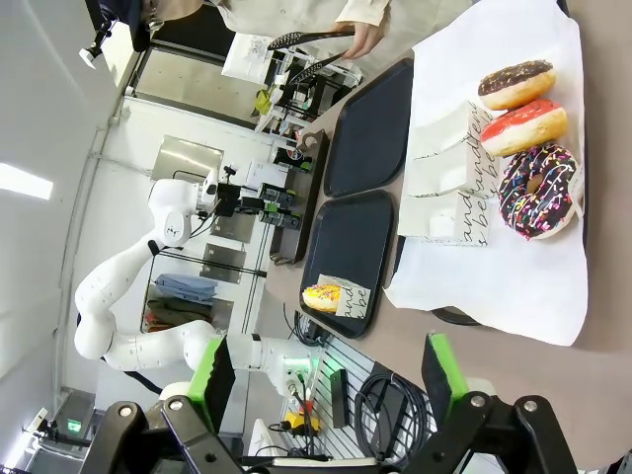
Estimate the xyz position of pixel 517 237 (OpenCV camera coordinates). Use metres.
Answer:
(0.211, -0.007, 0.335)

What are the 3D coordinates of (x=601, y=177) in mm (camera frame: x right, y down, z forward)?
(265, -62, 253)

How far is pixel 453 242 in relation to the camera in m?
0.399

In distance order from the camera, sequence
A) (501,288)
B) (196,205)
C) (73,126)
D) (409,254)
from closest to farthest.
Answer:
(501,288) < (409,254) < (196,205) < (73,126)

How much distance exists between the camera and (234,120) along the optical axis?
13.483 feet

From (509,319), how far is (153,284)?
13.572ft

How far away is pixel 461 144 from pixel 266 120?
10.982 feet

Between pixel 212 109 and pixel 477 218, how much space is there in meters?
4.270

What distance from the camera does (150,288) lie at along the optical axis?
12.635ft

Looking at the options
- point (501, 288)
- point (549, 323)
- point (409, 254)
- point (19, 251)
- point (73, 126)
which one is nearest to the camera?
point (549, 323)

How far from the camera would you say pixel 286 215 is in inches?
40.43

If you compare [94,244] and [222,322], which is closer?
[94,244]

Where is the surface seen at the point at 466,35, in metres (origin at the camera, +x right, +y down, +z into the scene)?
(0.215, -0.300, 0.421)

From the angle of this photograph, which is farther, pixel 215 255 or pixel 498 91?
pixel 215 255

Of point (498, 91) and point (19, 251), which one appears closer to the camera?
point (498, 91)

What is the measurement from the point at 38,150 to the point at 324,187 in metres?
2.835

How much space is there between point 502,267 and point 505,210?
0.213 ft

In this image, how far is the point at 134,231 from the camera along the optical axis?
12.413 feet

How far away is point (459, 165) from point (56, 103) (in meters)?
3.342

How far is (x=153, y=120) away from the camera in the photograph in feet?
12.357

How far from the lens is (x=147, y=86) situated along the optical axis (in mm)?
3753

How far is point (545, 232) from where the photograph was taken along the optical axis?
27.6 cm

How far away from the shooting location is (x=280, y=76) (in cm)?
298.4
